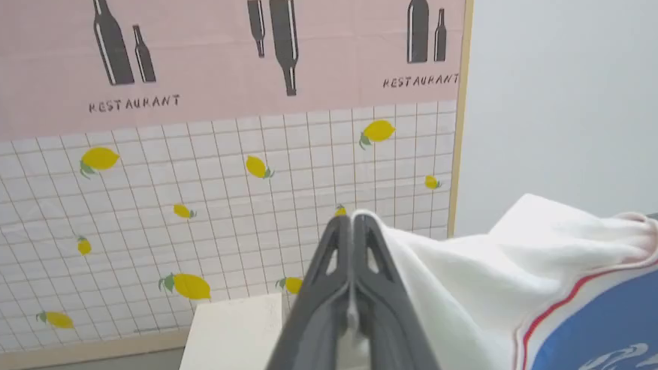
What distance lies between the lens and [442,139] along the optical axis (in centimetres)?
86.7

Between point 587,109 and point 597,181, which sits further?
point 597,181

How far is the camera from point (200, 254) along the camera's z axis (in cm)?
88.9

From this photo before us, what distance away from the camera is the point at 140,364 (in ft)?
3.124

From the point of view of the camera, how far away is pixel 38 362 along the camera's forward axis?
37.35 inches

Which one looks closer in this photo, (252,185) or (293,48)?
(293,48)

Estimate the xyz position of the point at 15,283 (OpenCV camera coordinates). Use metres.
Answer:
(-0.740, 0.232, 0.846)

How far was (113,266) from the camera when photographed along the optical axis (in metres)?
0.867

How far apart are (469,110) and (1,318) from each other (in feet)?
4.405

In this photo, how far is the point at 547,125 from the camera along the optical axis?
43.83 inches

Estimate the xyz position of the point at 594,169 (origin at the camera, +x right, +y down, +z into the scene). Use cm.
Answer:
(89.6, -5.2, 120.6)

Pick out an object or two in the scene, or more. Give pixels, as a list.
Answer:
- pink paper wall band (197, 42)

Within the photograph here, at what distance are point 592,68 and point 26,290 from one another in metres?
1.629

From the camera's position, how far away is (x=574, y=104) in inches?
43.32

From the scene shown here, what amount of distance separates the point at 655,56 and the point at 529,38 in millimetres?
451

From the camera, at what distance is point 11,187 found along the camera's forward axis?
758 mm

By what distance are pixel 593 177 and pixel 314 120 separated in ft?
3.375

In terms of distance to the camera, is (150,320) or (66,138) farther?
(150,320)
